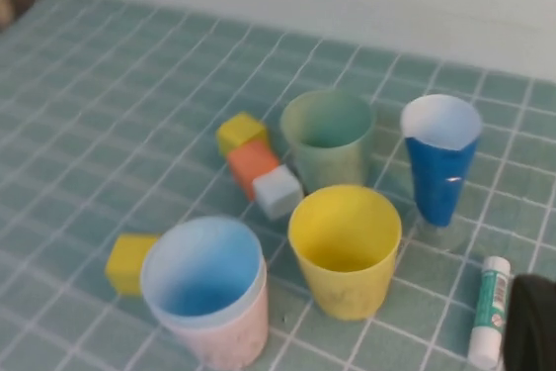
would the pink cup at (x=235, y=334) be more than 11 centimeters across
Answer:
No
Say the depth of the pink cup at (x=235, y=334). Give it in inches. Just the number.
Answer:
15.3
